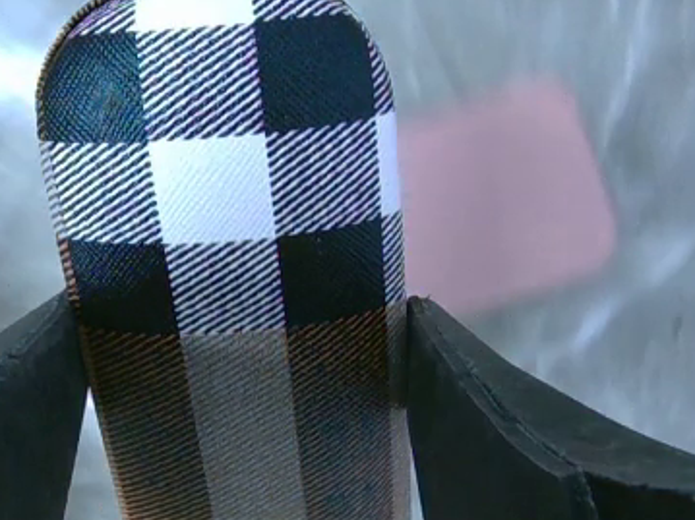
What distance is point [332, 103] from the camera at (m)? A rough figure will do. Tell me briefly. It's about 0.12 m away.
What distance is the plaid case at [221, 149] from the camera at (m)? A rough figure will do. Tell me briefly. It's about 0.12 m away.
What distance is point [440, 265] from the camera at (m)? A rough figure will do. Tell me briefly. It's about 0.29 m away.
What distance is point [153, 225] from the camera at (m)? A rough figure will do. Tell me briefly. It's about 0.12 m away.
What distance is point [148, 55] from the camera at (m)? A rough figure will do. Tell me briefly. It's about 0.11 m away.
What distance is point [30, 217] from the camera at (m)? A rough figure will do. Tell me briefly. It's about 0.29 m away.
